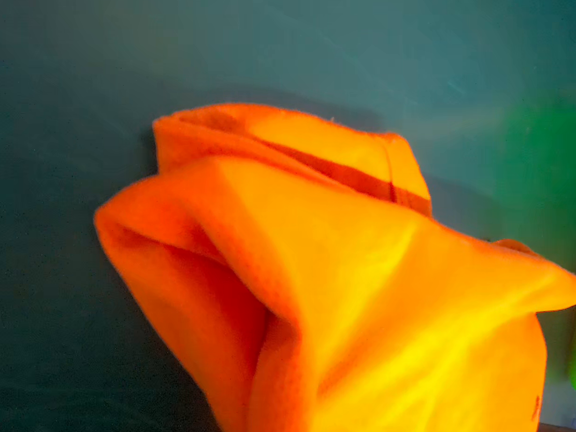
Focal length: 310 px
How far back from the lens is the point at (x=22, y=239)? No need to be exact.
The point at (x=22, y=239) sits about 2 inches away.
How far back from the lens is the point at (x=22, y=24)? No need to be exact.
The point at (x=22, y=24) sits about 2 inches away.
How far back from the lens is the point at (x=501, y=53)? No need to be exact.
The point at (x=501, y=53) sits about 7 inches away.
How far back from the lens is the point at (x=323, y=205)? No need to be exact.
The point at (x=323, y=205) sits about 4 inches away.
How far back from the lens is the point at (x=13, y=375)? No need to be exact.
The point at (x=13, y=375) sits about 2 inches away.
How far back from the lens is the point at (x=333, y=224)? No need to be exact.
The point at (x=333, y=224) sits about 4 inches away.
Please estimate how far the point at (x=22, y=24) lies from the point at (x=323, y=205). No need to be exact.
About 3 inches.
